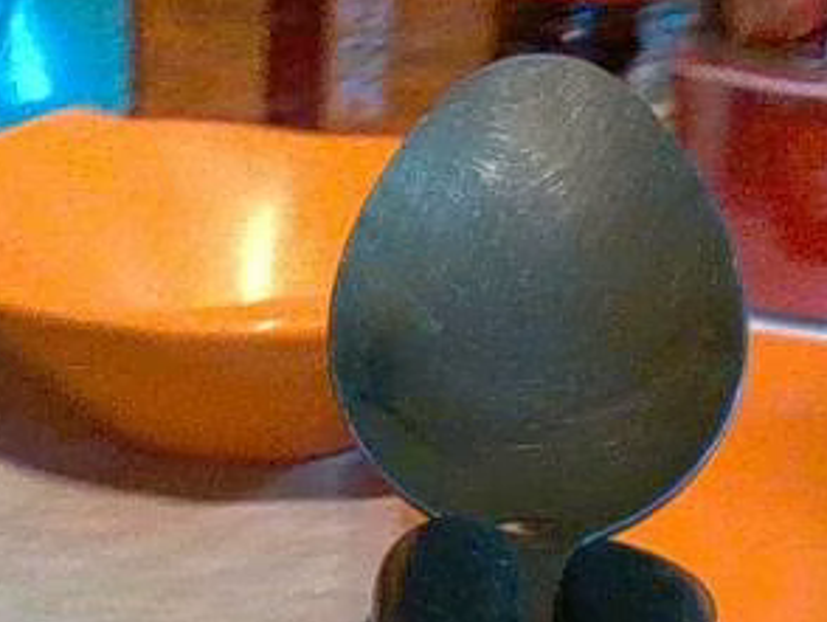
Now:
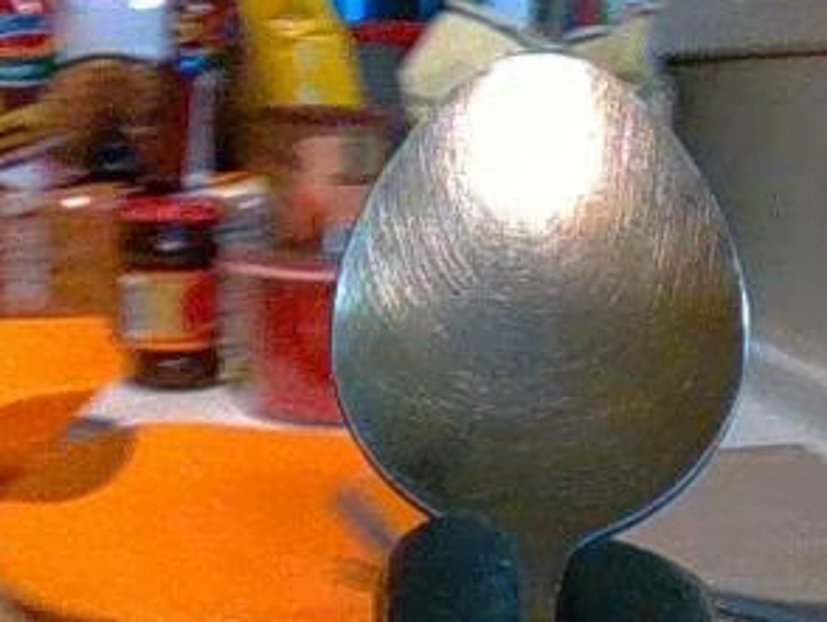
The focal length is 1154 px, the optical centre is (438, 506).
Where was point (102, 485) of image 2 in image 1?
hidden
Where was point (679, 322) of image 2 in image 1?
moved
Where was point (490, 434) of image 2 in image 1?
moved
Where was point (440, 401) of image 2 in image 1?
moved
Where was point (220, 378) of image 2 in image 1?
hidden
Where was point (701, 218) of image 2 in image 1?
moved
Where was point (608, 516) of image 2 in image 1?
on the gripper
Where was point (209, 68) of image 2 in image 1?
out of view
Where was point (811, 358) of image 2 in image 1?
out of view
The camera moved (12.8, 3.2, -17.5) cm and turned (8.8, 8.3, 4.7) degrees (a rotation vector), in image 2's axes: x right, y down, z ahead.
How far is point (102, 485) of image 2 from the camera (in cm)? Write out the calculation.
Same point in image 1: hidden, so can't triangulate
Estimated depth ≈ 47.7 cm
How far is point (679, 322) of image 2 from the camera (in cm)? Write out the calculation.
Same point in image 1: it moved, so can't triangulate
Estimated depth ≈ 12.2 cm
